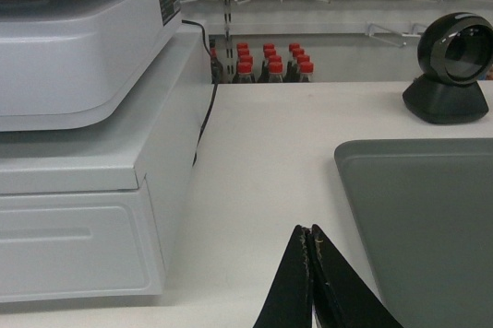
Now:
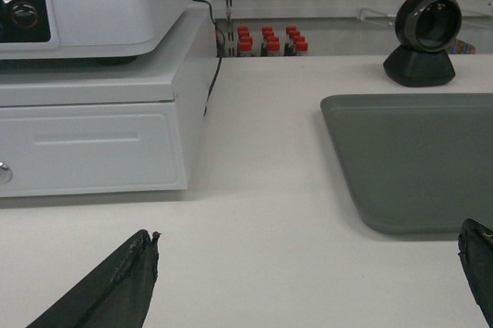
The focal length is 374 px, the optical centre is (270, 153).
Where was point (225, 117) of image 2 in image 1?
[219, 167]
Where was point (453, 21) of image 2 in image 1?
[488, 48]
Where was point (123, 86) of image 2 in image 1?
[63, 171]
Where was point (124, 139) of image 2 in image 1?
[70, 238]
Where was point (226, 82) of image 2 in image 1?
[222, 117]
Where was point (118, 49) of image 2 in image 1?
[55, 120]
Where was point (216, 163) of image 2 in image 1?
[205, 241]
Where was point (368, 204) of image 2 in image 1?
[407, 314]
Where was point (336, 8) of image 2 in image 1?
[343, 24]
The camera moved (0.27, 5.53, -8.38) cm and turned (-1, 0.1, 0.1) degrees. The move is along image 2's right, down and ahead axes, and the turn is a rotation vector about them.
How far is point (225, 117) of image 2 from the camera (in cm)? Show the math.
Match in image 1: (219, 167)
Lens distortion: small
Without the rotation = (219, 167) rotated by (1, -0.1, -0.1) degrees = (218, 161)
Parallax in y = 161 - 117 = 44 px
Pixels from centre = 161 - 153 = 8 px
Depth = (focal length * move down - pixels from centre * move ahead) / parallax = (374 * 5.53 - 8 * (-8.38)) / 44 = (2068.22 - (-67.04)) / 44 = 2135.26 / 44 = 48.5 cm
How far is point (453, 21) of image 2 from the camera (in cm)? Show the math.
Match in image 1: (488, 48)
Lens distortion: small
Without the rotation = (488, 48) rotated by (1, -0.1, -0.1) degrees = (488, 41)
Parallax in x = 488 - 453 = 35 px
Pixels from centre = 488 - 270 = 218 px
Depth = (focal length * move right - pixels from centre * move ahead) / parallax = (374 * 0.27 - 218 * (-8.38)) / 35 = (100.98 - (-1826.84)) / 35 = 1927.82 / 35 = 55.1 cm
